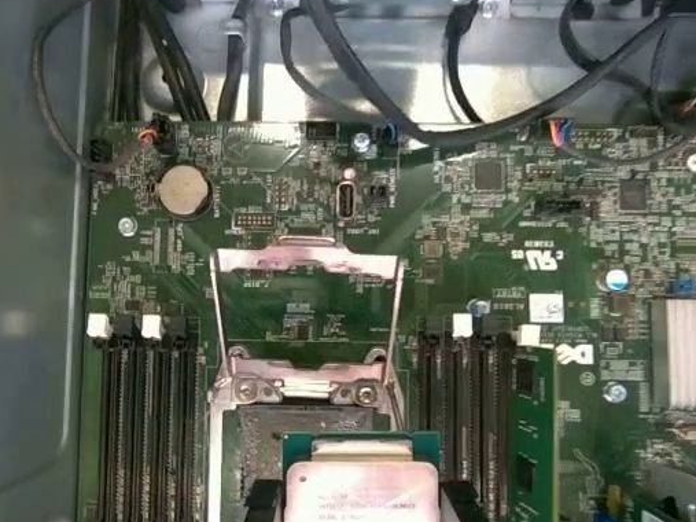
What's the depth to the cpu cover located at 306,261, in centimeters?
approximately 16.8 cm
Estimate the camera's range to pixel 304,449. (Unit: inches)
approximately 6.0 in
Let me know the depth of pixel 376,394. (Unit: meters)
approximately 0.209 m
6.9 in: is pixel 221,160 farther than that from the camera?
yes
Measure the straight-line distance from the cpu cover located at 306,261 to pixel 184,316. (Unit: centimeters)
approximately 6.4 cm
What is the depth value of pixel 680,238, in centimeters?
approximately 22.1 cm
